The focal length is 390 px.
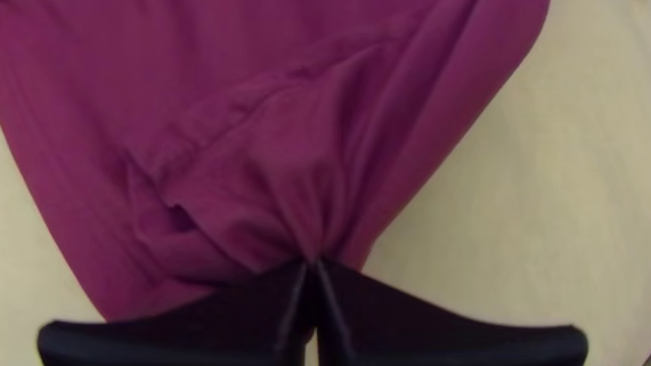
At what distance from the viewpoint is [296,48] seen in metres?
0.240

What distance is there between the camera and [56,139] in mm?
196

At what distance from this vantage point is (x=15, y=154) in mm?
187

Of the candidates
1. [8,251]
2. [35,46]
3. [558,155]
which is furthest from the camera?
[558,155]

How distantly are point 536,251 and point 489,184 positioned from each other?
6.9 centimetres

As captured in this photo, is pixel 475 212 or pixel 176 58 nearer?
pixel 176 58

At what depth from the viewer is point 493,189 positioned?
273 mm

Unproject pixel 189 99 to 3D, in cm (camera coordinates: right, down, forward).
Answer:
(-8.0, -4.9, 22.0)

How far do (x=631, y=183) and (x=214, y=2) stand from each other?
1.425 feet

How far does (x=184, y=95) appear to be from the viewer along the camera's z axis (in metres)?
0.220

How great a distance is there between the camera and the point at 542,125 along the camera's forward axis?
0.304 m

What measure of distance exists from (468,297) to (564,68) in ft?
0.840

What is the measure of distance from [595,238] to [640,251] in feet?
0.310

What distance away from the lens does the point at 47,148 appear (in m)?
0.193

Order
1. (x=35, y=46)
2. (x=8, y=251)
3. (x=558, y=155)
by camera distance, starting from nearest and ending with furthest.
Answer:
1. (x=8, y=251)
2. (x=35, y=46)
3. (x=558, y=155)

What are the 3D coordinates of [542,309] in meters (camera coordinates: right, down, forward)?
(0.170, 0.100, 0.264)

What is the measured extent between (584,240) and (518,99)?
13.8 centimetres

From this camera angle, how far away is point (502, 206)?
0.272 m

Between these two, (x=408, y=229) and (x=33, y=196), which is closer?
(x=33, y=196)

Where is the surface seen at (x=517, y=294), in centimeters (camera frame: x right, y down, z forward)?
(14.3, 8.4, 26.0)

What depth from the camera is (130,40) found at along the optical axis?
0.723 ft

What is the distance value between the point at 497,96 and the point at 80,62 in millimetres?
314
